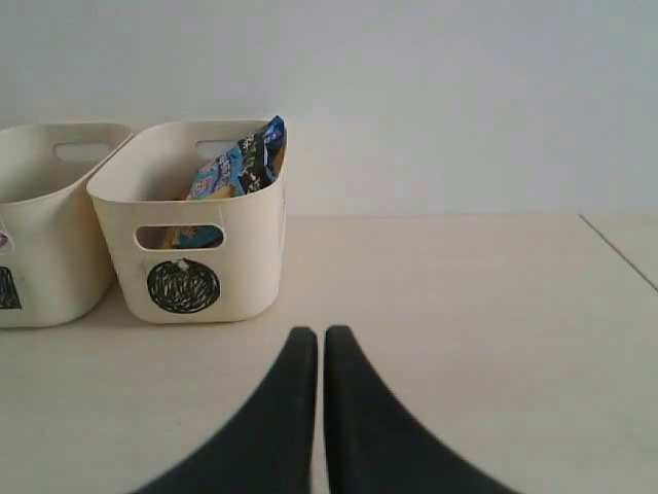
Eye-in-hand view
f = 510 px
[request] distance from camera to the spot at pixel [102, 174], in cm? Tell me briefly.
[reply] 49.9 centimeters from the camera.
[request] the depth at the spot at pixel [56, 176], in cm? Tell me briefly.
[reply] Roughly 66.5 centimeters.
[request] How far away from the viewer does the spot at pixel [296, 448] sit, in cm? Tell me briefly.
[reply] Close to 6.9 centimeters.
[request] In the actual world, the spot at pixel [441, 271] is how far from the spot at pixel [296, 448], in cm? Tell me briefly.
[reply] My estimate is 54.2 centimeters.
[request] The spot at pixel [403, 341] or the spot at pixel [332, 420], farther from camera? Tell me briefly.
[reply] The spot at pixel [403, 341] is more distant.
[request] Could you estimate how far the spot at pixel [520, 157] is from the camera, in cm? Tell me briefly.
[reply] The spot at pixel [520, 157] sits about 67.6 centimeters away.
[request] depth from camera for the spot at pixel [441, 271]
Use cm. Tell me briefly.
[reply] Depth: 59.3 centimeters.
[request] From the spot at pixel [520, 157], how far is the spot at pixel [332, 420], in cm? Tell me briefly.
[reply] Looks like 65.5 centimeters.
